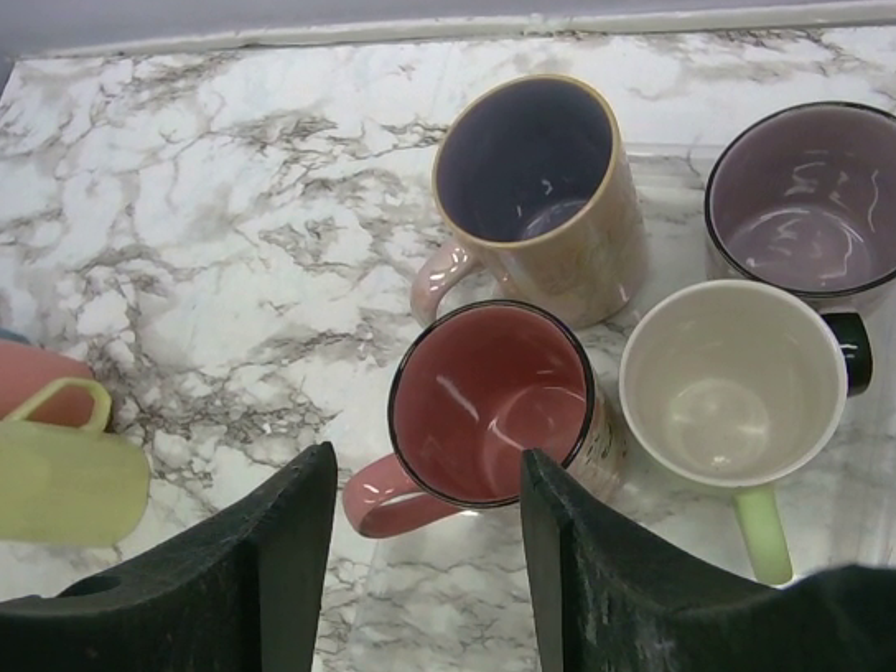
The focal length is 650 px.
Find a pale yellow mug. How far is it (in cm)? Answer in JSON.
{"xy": [14, 480], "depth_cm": 38.1}
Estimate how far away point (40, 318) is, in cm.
55.7
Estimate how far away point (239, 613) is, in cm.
8.4
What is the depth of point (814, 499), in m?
0.314
